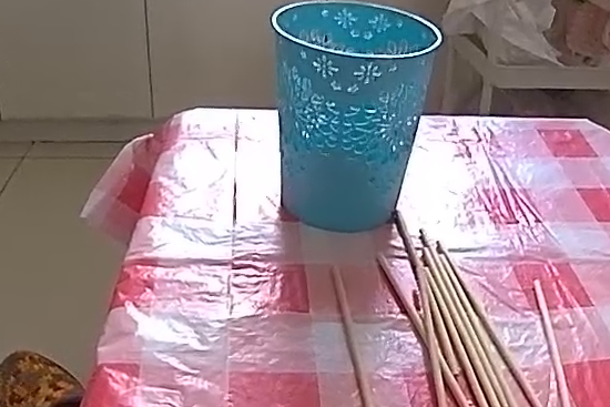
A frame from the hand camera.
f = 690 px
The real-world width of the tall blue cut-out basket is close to 0.11 meters.
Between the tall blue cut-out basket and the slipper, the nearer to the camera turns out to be the tall blue cut-out basket.
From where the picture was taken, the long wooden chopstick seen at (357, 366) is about 0.42 meters away.
